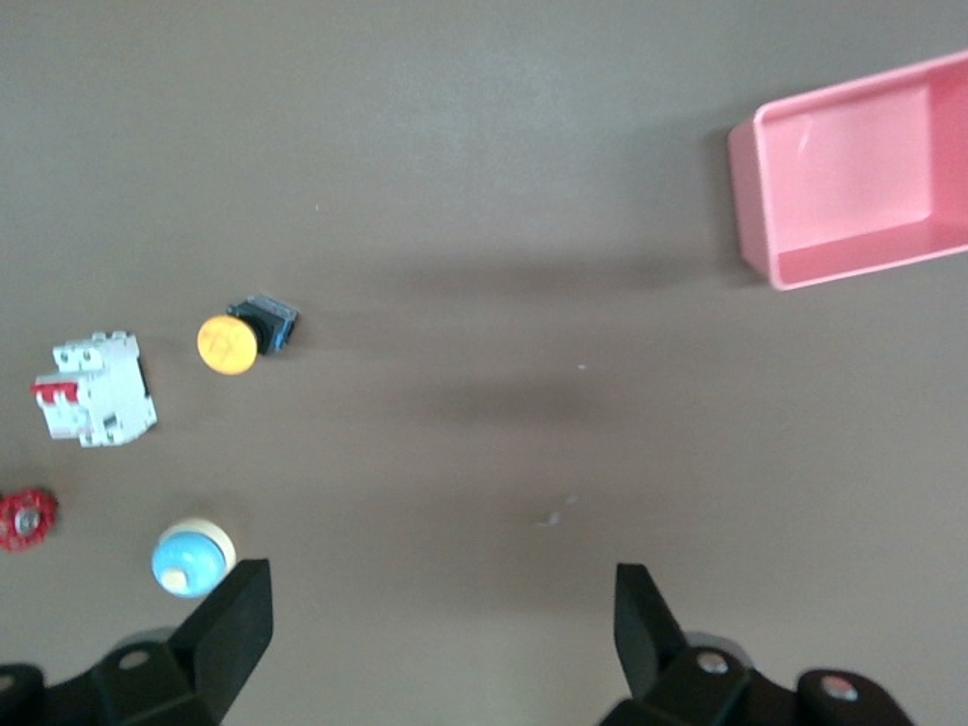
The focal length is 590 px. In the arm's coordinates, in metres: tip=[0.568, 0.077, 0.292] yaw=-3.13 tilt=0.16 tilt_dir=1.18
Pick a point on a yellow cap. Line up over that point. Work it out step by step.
Yellow cap: pixel (227, 341)
Spot straight below the gripper: (494, 341)
Error right in the picture ≈ -0.171 m
Error up in the picture ≈ 0.018 m
Picture right, in the arm's axes = (cos(yaw), sin(yaw)) = (cos(-3.13), sin(-3.13)) = (-1.000, -0.012)
Picture up, in the arm's axes = (-sin(yaw), cos(yaw)) = (0.012, -1.000)
Move = error right · picture right + error up · picture up = -0.171 · (-1.000, -0.012) + 0.018 · (0.012, -1.000) = (0.171, -0.016) m
Target = tip + move = (0.568, 0.077) + (0.171, -0.016) = (0.739, 0.061) m
Distance to move = √(0.171² + (-0.016)²) = 0.172 m
Lined up before moving (within 0.02 m)? 0.172 ≥ 0.02, so no
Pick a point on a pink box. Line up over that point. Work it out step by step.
Pink box: pixel (852, 170)
Spot straight below the gripper: (494, 341)
Error right in the picture ≈ 0.246 m
Error up in the picture ≈ 0.124 m
Picture right, in the arm's axes = (cos(yaw), sin(yaw)) = (cos(-3.13), sin(-3.13)) = (-1.000, -0.012)
Picture up, in the arm's axes = (-sin(yaw), cos(yaw)) = (0.012, -1.000)
Move = error right · picture right + error up · picture up = 0.246 · (-1.000, -0.012) + 0.124 · (0.012, -1.000) = (-0.245, -0.127) m
Target = tip + move = (0.568, 0.077) + (-0.245, -0.127) = (0.323, -0.050) m
Distance to move = √((-0.245)² + (-0.127)²) = 0.276 m
Lined up before moving (within 0.02 m)? 0.276 ≥ 0.02, so no
